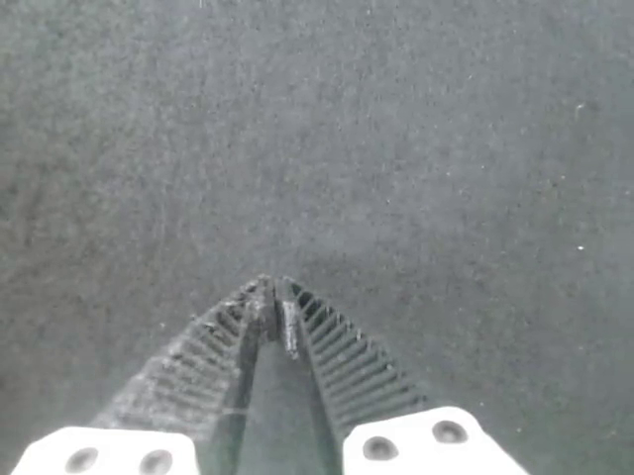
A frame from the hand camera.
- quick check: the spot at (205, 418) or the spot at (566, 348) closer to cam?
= spot at (205, 418)
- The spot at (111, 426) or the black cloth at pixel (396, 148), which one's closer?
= spot at (111, 426)
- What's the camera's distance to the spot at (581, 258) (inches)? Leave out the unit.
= 5.6
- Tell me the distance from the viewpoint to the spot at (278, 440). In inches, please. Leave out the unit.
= 5.3
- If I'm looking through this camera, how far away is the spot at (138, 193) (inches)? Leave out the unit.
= 5.4
